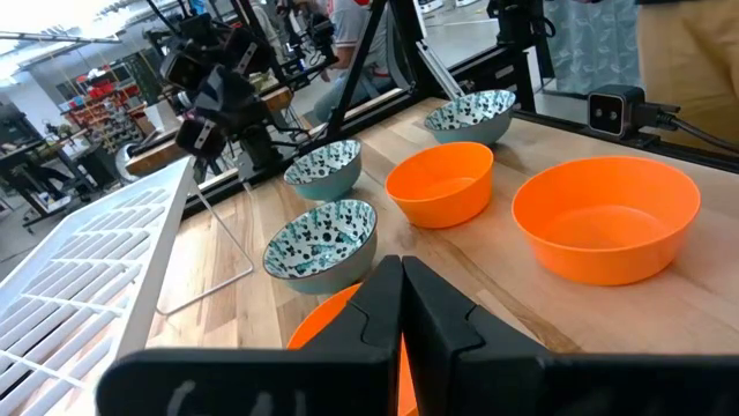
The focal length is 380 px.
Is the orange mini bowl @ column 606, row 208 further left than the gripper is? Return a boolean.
false

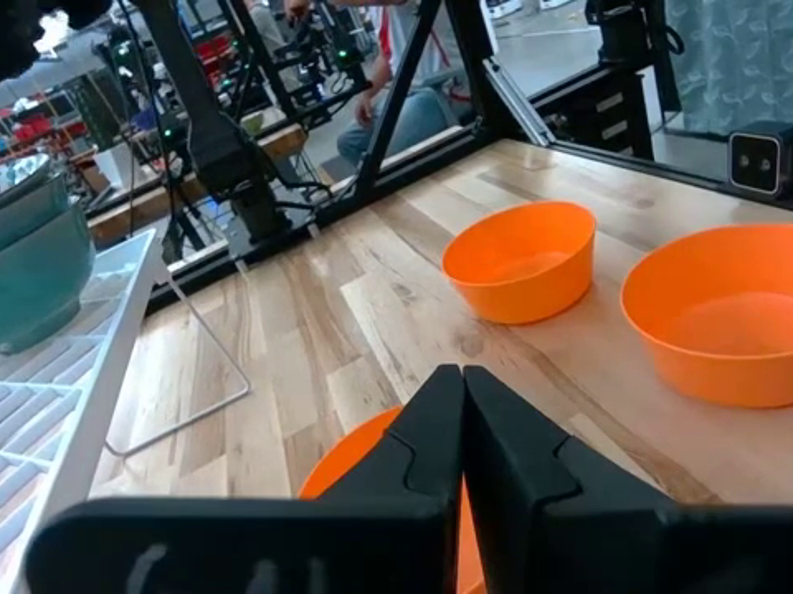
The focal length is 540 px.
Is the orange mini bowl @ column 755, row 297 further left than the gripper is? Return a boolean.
false

